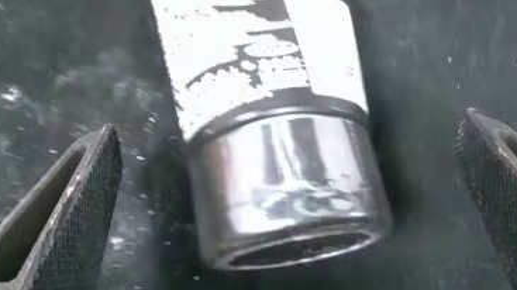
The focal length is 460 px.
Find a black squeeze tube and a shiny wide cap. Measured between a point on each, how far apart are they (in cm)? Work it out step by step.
Black squeeze tube: at (254, 24), depth: about 11.9 cm
Shiny wide cap: at (289, 192), depth: about 9.9 cm
Offset across the image: about 4.3 cm
Depth offset = 11.9 - 9.9 = 2.0 cm
Total distance = sqrt(offset across the image^2 + depth offset^2) = sqrt(4.3^2 + 2.0^2) = 4.7 cm
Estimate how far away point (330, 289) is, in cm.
13.9
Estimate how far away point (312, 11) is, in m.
0.123
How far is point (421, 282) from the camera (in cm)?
14.0
